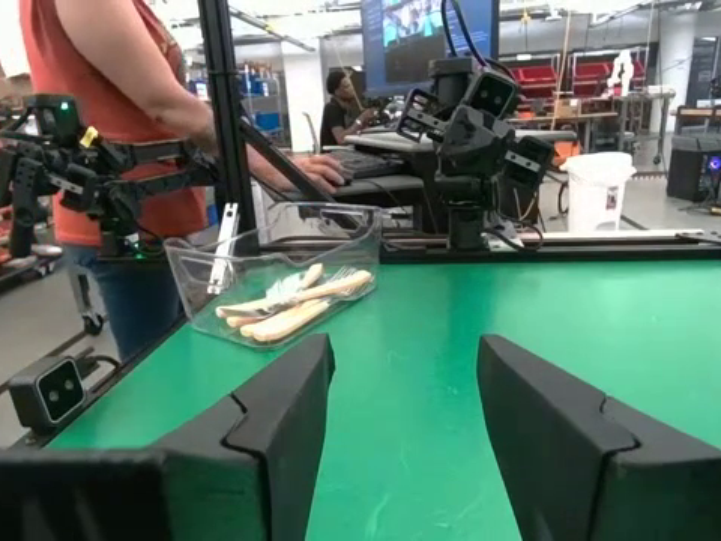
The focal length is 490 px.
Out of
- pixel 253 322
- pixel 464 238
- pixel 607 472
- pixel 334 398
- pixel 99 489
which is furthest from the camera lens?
pixel 464 238

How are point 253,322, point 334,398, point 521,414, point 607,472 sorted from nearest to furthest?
point 607,472, point 521,414, point 334,398, point 253,322

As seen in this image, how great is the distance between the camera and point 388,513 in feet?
0.960

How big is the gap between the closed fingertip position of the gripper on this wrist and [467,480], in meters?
0.243

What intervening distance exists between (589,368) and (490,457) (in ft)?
0.535

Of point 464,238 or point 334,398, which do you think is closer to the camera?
point 334,398

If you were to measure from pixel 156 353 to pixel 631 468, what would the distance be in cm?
53.0

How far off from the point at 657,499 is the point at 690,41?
5698 millimetres

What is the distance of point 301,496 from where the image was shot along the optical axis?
83 mm

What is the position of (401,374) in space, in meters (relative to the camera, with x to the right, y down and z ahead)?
(0.037, 0.095, 0.446)

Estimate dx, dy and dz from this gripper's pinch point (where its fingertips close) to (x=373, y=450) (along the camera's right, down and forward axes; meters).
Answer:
(0.000, 0.109, 0.238)

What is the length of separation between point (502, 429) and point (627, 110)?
5.329 meters

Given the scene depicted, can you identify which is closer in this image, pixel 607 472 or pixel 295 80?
pixel 607 472

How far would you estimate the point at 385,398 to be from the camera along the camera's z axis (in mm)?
409

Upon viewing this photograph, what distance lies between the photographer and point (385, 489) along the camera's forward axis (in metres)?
0.311

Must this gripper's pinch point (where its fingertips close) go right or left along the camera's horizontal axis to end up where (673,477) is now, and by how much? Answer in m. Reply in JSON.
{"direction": "right", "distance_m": 0.024}

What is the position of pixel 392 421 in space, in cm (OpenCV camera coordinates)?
(2.5, 11.7, 37.8)

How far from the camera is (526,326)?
1.752 feet

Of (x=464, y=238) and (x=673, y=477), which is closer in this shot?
(x=673, y=477)

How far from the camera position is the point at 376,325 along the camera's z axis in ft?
1.828

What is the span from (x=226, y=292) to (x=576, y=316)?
400 mm

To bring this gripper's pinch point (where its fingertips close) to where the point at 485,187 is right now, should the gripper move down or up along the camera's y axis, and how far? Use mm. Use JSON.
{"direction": "up", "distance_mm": 136}

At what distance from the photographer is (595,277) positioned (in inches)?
26.04

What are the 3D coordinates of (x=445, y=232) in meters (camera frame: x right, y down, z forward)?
(0.152, -0.069, 0.886)

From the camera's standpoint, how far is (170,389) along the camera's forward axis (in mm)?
444

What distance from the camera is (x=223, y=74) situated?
696 mm

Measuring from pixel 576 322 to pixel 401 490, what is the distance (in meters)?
0.318
